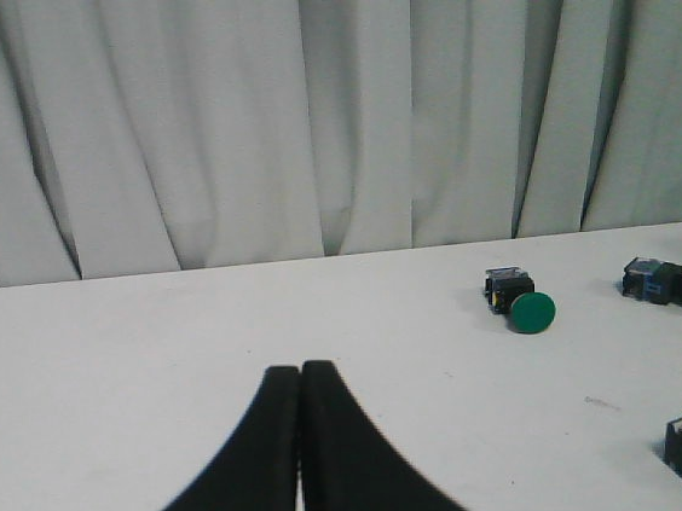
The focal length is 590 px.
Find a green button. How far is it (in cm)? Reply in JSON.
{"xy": [520, 301], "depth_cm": 51.4}
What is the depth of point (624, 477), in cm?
38.3
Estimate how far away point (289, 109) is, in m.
0.595
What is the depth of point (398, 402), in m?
0.469
